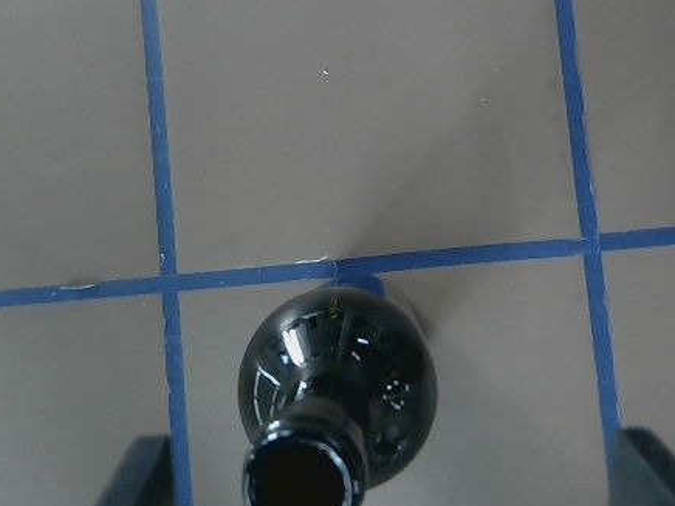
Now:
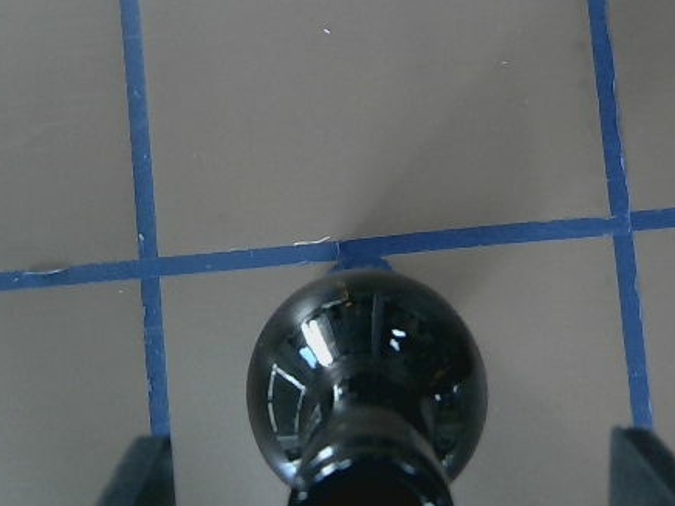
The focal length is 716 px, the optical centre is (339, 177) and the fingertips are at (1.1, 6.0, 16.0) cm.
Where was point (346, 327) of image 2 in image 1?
[319, 335]
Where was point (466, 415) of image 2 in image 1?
[416, 411]
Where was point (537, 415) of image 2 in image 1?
[514, 417]
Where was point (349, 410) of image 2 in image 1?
[304, 400]
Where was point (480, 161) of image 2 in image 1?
[462, 188]
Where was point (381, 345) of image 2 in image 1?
[346, 351]
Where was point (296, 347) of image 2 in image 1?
[277, 351]
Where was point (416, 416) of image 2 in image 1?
[362, 409]
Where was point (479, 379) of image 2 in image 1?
[429, 382]
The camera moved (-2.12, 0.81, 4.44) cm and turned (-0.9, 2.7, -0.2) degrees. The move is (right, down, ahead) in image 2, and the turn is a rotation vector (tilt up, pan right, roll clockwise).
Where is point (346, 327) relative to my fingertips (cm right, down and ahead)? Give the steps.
Match in image 1: (319, 335)
Lens distortion: small
With the camera's turn undone = (319, 335) rotated by (0.9, -2.7, 0.2) degrees = (285, 323)
Disparity in x = 285 − 346 = -61 px
Pixels from centre = 285 − 339 = -54 px
Depth = (focal length × move right − pixels from centre × move ahead) / disparity = (716 × (-2.12) − (-54) × 4.44) / (-61) = (-1517.92 − (-239.76)) / (-61) = -1278.16 / (-61) = 21.0 cm
Right of the camera = (x − centre x) × depth / focal length = (346 − 339) × 21.0 / 716 = 0.2 cm
Down from the camera = (y − centre y) × depth / focal length = (327 − 177) × 21.0 / 716 = 4.4 cm
From the fingertips = (right, down, depth) − fingertips = (0.2, 4.4, 21.0) − (1.1, 6.0, 16.0) = (-0.9, -1.6, 5.0) cm
Would closing now pinch that exact spot? no
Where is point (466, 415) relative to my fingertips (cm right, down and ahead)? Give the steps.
Match in image 1: (416, 411)
Lens distortion: small
With the camera's turn undone = (416, 411) rotated by (0.9, -2.7, 0.2) degrees = (381, 398)
Disparity in x = 381 − 466 = -85 px
Pixels from centre = 381 − 339 = 42 px
Depth = (focal length × move right − pixels from centre × move ahead) / disparity = (716 × (-2.12) − 42 × 4.44) / (-85) = (-1517.92 − 186.48) / (-85) = -1704.4 / (-85) = 20.1 cm
Right of the camera = (x − centre x) × depth / focal length = (466 − 339) × 20.1 / 716 = 3.6 cm
Down from the camera = (y − centre y) × depth / focal length = (415 − 177) × 20.1 / 716 = 6.7 cm
From the fingertips = (right, down, depth) − fingertips = (3.6, 6.7, 20.1) − (1.1, 6.0, 16.0) = (2.5, 0.7, 4.1) cm
Would closing now pinch that exact spot? no
